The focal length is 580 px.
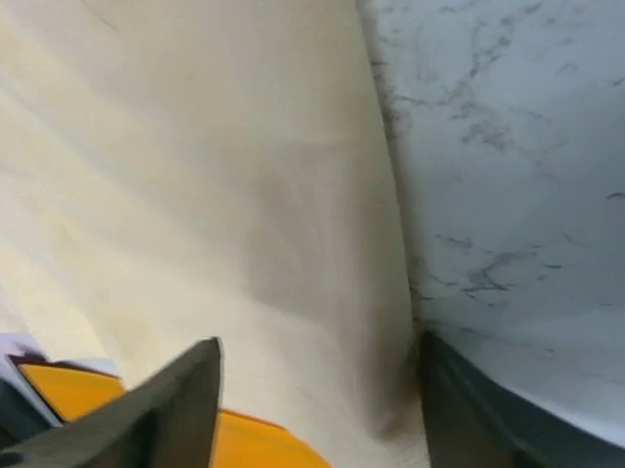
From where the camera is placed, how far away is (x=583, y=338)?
0.389 ft

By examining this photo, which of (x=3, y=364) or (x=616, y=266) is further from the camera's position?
(x=3, y=364)

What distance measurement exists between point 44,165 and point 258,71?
10.2 cm

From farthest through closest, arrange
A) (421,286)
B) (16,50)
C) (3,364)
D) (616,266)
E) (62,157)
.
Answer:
1. (3,364)
2. (62,157)
3. (16,50)
4. (421,286)
5. (616,266)

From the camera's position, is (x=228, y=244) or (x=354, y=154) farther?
(x=228, y=244)

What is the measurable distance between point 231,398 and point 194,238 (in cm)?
8.8

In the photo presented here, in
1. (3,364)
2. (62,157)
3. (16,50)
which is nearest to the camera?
(16,50)

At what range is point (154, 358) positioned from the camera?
22.7cm

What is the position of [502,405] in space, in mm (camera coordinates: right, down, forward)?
(32, 29, 93)

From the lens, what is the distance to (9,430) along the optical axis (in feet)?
1.43

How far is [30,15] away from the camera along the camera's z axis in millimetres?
143

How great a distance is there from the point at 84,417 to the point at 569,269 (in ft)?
0.30

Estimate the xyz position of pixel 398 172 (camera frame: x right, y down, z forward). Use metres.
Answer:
(0.017, -0.012, 0.116)

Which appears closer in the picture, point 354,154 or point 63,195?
point 354,154

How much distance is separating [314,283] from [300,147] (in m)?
0.04

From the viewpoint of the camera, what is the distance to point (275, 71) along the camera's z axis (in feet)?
0.38

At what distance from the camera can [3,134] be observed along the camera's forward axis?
188 mm

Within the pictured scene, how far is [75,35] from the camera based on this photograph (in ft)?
0.46

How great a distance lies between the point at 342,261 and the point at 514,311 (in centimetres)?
4.0

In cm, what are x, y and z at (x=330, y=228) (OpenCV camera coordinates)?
(0.4, -0.1, 12.8)

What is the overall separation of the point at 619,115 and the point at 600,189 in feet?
0.05

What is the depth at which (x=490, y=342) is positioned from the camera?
134 millimetres

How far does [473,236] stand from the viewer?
0.12 meters
